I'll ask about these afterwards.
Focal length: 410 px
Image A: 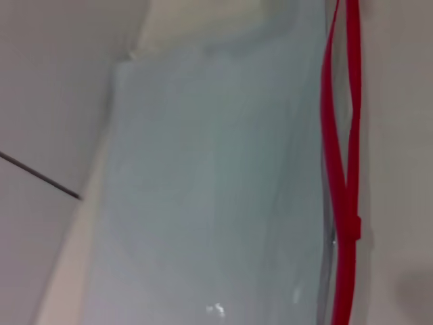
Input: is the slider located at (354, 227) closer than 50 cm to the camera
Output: yes
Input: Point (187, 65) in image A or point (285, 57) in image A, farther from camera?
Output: point (187, 65) in image A
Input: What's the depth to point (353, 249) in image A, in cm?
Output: 21.8 cm
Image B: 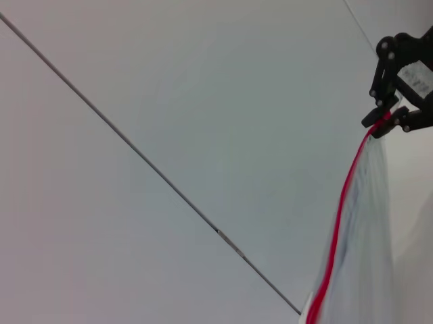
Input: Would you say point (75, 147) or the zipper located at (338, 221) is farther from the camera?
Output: the zipper located at (338, 221)
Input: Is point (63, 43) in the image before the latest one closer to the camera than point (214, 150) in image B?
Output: yes
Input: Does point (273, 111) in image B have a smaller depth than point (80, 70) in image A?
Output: no
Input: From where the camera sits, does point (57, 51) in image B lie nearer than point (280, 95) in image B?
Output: yes
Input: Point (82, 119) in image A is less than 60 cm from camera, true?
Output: yes
